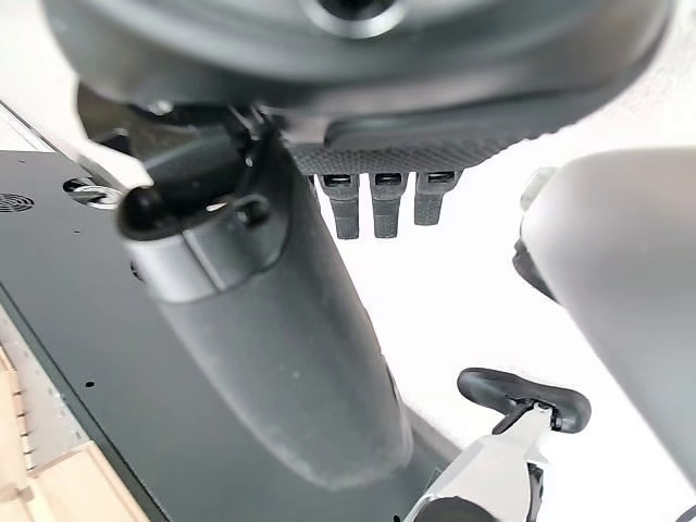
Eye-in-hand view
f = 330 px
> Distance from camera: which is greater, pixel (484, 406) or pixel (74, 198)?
pixel (74, 198)
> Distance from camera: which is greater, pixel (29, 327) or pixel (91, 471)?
pixel (29, 327)
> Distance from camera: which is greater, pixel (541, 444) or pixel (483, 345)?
pixel (483, 345)
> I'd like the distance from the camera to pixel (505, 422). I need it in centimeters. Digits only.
47.4
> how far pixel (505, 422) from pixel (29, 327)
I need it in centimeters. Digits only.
74.4
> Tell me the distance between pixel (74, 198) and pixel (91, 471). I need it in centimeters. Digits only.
77.2
